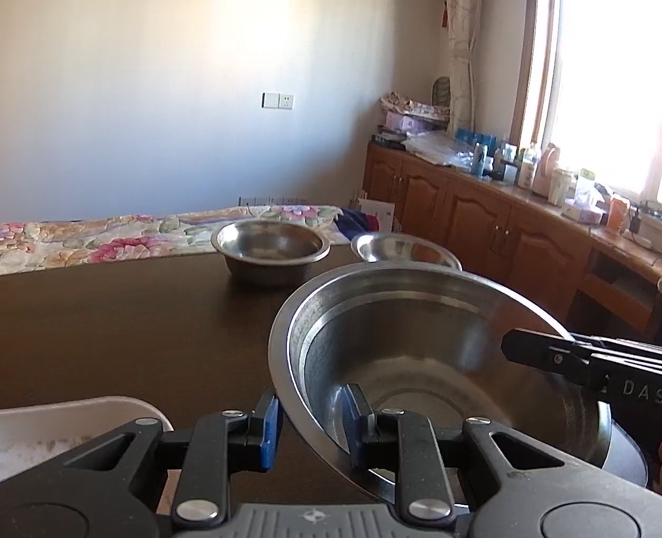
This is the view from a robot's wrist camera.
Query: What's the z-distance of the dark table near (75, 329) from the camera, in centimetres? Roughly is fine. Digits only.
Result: 31
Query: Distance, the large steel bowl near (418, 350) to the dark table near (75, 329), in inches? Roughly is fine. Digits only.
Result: 12
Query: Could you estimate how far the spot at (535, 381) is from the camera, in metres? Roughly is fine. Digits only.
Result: 0.19
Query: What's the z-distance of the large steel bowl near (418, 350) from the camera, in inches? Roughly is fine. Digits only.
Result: 9
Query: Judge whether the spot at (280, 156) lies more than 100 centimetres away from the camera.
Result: yes
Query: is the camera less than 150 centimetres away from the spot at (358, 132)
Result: no
